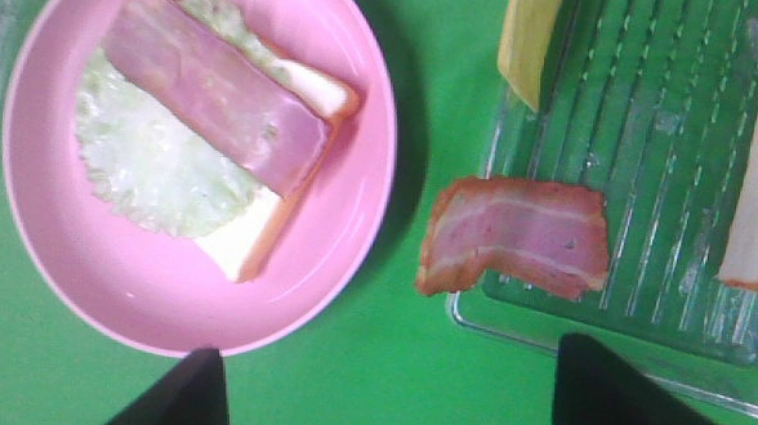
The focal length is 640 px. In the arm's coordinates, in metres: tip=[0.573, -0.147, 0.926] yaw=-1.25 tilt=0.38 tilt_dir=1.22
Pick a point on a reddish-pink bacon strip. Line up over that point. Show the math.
Reddish-pink bacon strip: pixel (533, 231)
Going straight down, the gripper lands at: (478, 257)
Error right in the image ~ 0.019 m
Error up in the image ~ 0.005 m
Image right, in the arm's axes = (cos(yaw), sin(yaw)) = (cos(-1.25), sin(-1.25)) = (0.315, -0.949)
Image up, in the arm's axes = (-sin(yaw), cos(yaw)) = (0.949, 0.315)
Move = error right * image right + error up * image up = 0.019 * (0.315, -0.949) + 0.005 * (0.949, 0.315) = (0.011, -0.016) m
Goal = tip + move = (0.573, -0.147) + (0.011, -0.016) = (0.584, -0.163) m
Length of the move = sqrt(0.011**2 + (-0.016)**2) = 0.019 m
Lined up before the move (within 0.02 m)? 0.019 < 0.02, so yes
